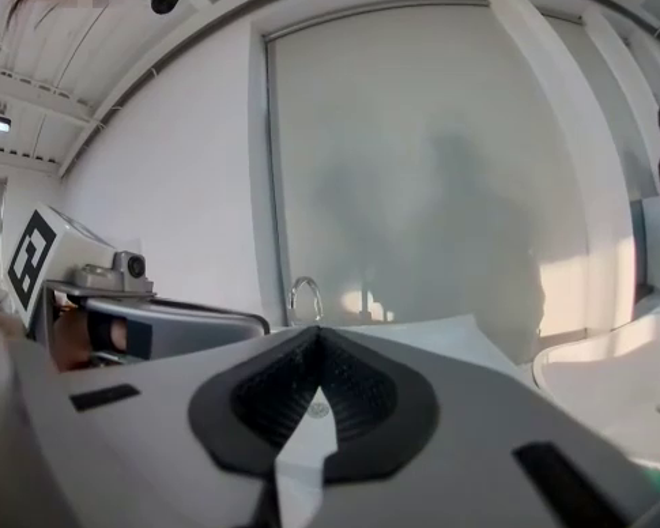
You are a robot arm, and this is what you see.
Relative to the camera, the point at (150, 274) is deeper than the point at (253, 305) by 15.6 cm.
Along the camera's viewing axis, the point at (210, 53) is 72.1 cm out.
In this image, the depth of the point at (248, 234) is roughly 75.1 cm.
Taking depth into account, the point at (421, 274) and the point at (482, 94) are 85.8 cm apart.
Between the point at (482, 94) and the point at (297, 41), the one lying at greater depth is the point at (297, 41).
